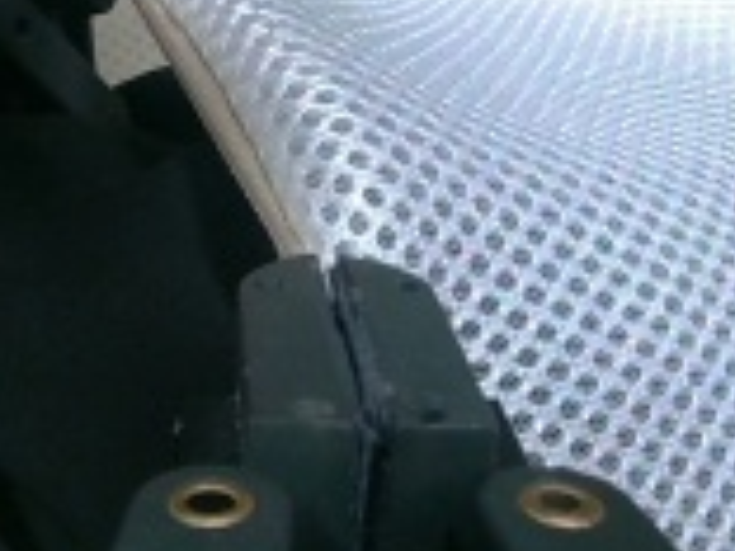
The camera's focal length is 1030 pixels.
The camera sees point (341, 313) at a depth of 122 millimeters.
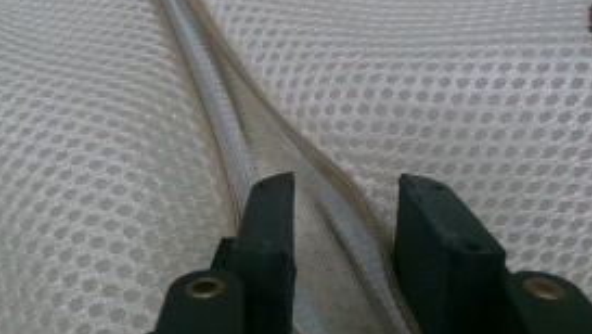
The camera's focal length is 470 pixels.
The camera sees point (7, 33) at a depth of 130 millimeters.
